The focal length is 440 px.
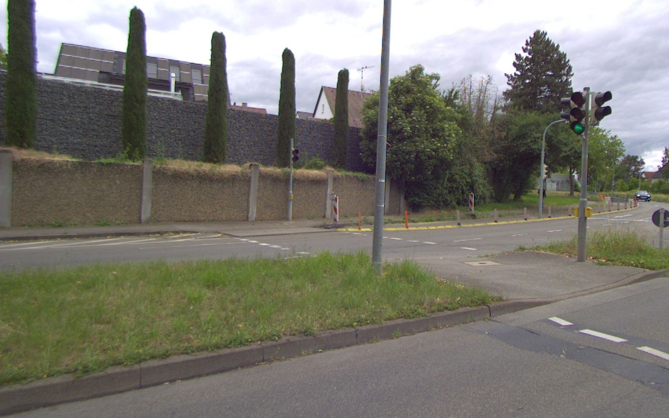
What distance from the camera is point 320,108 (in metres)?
52.9

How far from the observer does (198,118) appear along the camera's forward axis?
2073 cm

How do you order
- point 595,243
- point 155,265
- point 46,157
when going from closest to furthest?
1. point 155,265
2. point 595,243
3. point 46,157

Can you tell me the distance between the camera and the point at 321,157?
2460 centimetres

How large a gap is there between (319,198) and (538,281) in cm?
1474

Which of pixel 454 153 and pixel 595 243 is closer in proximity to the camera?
pixel 595 243

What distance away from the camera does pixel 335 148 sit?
77.8 ft

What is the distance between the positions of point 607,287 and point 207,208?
14505 mm

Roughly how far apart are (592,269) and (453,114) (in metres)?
17.4

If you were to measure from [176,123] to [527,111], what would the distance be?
27989mm

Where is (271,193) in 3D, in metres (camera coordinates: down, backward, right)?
(-0.67, -19.48, -2.71)

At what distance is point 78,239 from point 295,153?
40.8 ft

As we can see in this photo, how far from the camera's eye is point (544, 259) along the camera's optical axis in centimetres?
898

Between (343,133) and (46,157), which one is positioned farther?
(343,133)

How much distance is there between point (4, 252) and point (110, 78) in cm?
3373

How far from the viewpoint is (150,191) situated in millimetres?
16666

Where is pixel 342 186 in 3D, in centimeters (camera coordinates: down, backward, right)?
(-108, -2197, 42)

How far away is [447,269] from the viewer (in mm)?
7765

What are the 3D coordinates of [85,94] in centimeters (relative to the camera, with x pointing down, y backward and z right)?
(-438, -1816, -986)

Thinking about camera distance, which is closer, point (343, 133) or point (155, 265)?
point (155, 265)

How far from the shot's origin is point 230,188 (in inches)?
721

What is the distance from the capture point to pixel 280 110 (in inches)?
854

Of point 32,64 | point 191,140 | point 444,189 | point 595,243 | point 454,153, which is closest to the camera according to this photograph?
point 595,243
